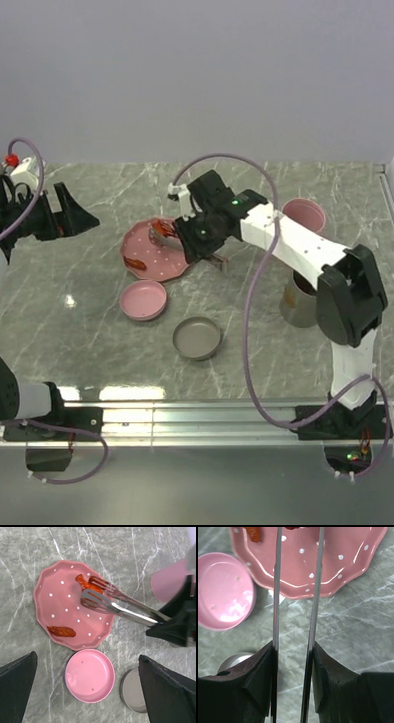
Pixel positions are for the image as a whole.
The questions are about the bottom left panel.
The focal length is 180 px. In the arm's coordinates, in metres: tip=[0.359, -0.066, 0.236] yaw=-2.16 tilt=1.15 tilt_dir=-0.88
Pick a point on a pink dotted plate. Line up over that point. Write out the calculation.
Pink dotted plate: pixel (58, 585)
Spot straight below the gripper: (26, 663)
Offset right in the image: about 0.048 m
Offset up in the image: about 0.164 m
Image right, in the arm's axes = (cos(yaw), sin(yaw)) = (cos(-2.16), sin(-2.16)) = (-0.556, -0.831)
Image up, in the arm's axes = (-sin(yaw), cos(yaw)) = (0.831, -0.556)
Move = offset right * image right + offset up * image up = 0.048 * (-0.556, -0.831) + 0.164 * (0.831, -0.556) = (0.110, -0.131) m
Goal = tip + move = (0.359, -0.066) + (0.110, -0.131) = (0.469, -0.197) m
Length of the move = sqrt(0.110^2 + (-0.131)^2) = 0.171 m
Lined up before moving (within 0.02 m)? 0.171 >= 0.02, so no
